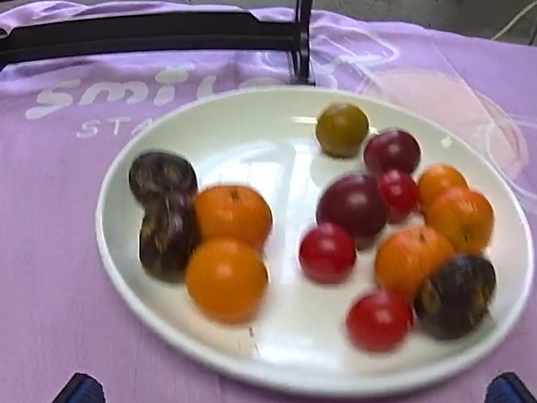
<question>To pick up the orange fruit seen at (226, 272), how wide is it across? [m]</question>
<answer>Around 0.038 meters.</answer>
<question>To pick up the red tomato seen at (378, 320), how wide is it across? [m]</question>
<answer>Around 0.030 meters.</answer>
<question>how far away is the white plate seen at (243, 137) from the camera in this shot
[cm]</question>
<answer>Around 33.8 centimeters.</answer>
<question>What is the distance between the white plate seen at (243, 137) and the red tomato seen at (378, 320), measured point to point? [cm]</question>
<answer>Around 18.6 centimeters.</answer>
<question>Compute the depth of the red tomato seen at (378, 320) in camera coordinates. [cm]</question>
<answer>Around 21.3 centimeters.</answer>
